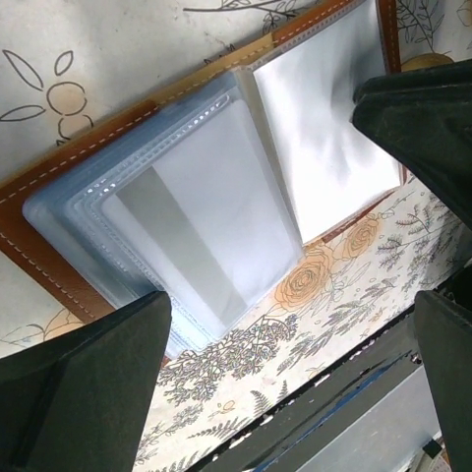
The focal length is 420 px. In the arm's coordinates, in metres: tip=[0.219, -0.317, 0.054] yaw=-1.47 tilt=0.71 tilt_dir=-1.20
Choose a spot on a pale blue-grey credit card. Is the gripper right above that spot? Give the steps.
Pale blue-grey credit card: pixel (195, 231)
Where the gripper would land: (246, 251)
Offset right in the image ≈ -0.019 m
Offset up in the image ≈ 0.019 m
Image right, in the arm's axes = (cos(yaw), sin(yaw)) = (cos(-1.47), sin(-1.47)) = (0.101, -0.995)
Image up, in the arm's axes = (-sin(yaw), cos(yaw)) = (0.995, 0.101)
Move = offset right × image right + offset up × image up = -0.019 × (0.101, -0.995) + 0.019 × (0.995, 0.101) = (0.017, 0.021) m
New position = tip + move = (0.219, -0.317) + (0.017, 0.021) = (0.236, -0.296) m
Distance to move = √(0.017² + 0.021²) = 0.027 m
Lined up (within 0.02 m)? 0.027 ≥ 0.02, so no
